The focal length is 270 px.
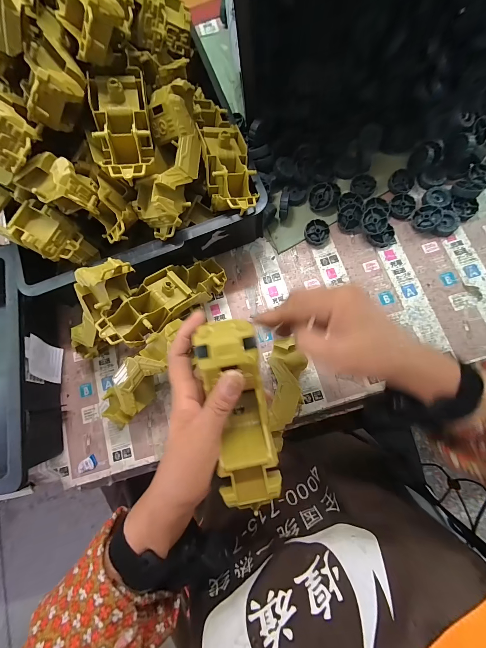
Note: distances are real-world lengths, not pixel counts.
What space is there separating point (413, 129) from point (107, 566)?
669 millimetres

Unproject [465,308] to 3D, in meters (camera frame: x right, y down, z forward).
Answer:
(0.320, -0.022, 0.385)

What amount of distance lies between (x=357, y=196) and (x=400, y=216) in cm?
7.3

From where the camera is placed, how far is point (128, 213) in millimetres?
317

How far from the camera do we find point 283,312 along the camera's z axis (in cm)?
25.5

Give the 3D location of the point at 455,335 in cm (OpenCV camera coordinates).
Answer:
(30.0, 1.6, 37.9)

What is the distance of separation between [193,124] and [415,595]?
0.480 m

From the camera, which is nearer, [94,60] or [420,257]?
[94,60]

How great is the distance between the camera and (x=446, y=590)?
183mm

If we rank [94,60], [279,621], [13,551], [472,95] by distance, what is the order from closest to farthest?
[279,621]
[94,60]
[472,95]
[13,551]

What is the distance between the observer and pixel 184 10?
365 mm

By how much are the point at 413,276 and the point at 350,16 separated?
14.05 inches

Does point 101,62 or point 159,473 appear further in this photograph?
point 101,62

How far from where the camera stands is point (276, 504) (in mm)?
324

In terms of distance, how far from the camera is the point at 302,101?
1.362 ft

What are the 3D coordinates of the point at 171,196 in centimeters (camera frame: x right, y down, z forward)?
(-8.6, -15.2, 32.0)

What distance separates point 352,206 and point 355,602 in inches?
17.76

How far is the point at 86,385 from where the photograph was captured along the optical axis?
412 millimetres

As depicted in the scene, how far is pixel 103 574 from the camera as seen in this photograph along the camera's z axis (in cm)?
21.8

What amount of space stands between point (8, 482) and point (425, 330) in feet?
1.836

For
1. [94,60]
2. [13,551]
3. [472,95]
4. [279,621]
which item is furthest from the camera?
[13,551]

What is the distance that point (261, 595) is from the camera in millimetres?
226

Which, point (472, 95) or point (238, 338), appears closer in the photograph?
point (238, 338)
